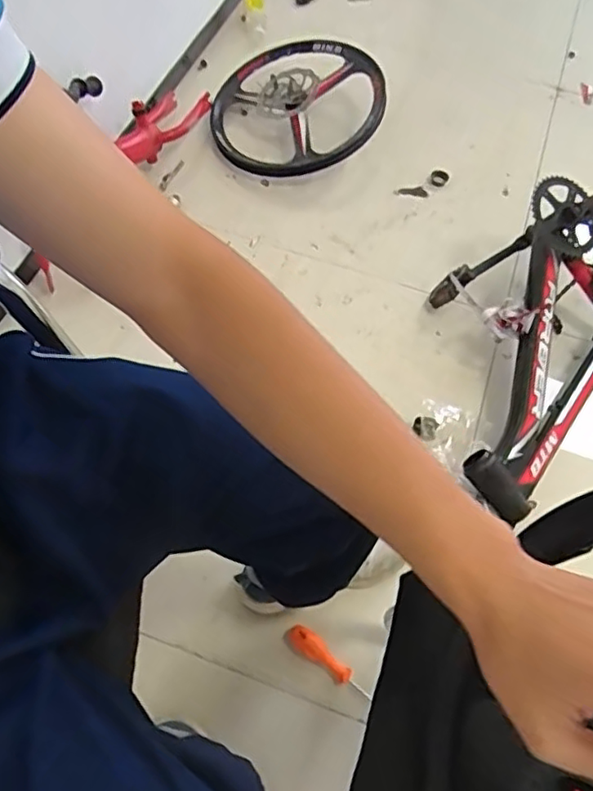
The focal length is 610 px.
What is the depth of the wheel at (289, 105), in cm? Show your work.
Edge pixels: (210, 111), (385, 111)
True span ≈ 41.4 cm
Apparent span = 385 - 210 = 175 px
Depth = focal length * true span / apparent span = 610 * 41.4 / 175 = 144.3 cm
